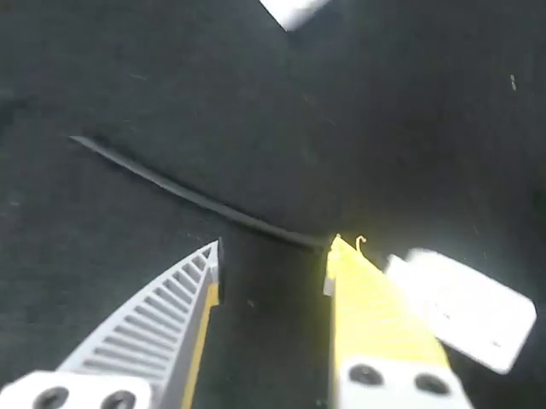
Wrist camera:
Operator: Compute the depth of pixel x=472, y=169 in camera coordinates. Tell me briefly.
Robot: The range from the camera to pixel x=472, y=169 is 6.8 inches.
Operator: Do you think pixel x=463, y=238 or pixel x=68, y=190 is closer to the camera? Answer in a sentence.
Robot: Out of pixel x=463, y=238 and pixel x=68, y=190, closest to the camera is pixel x=68, y=190.
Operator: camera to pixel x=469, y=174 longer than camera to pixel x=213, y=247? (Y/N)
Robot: Y
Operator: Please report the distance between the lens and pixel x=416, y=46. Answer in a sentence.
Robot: In this image, the depth of pixel x=416, y=46 is roughly 6.8 inches.
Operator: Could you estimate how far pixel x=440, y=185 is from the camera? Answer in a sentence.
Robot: The distance between the camera and pixel x=440, y=185 comes out to 6.6 inches.
